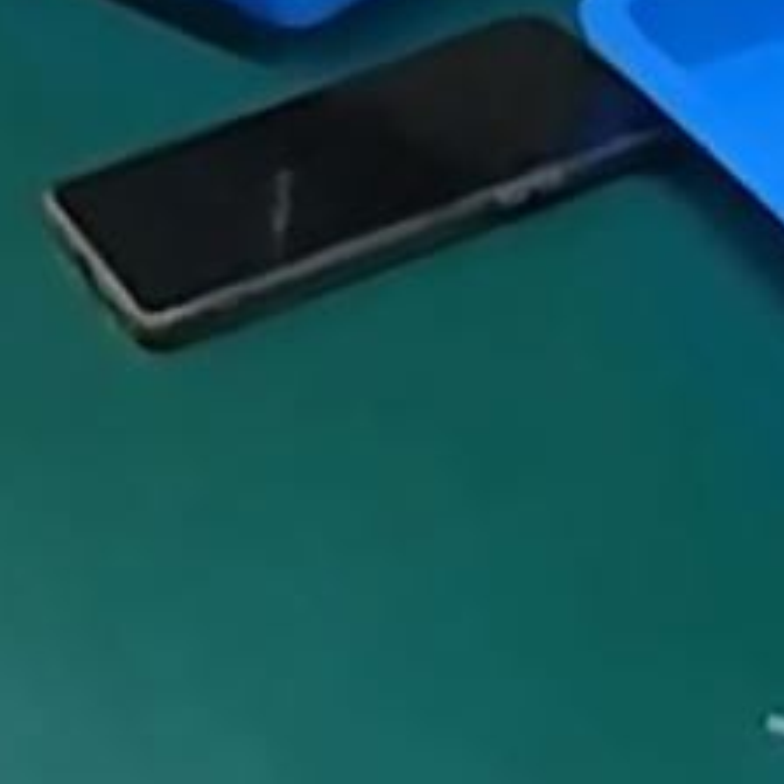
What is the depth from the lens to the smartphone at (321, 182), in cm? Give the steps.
Edges: (84, 276), (618, 76)
Real span across the view: about 15.8 cm
Span in the image = sqrt((618 - 84)^2 + (276 - 76)^2) = 570 px
Focal length: about 2180 px
Depth = focal length * real span / span in the image = 2180 * 15.8 / 570 = 60.4 cm
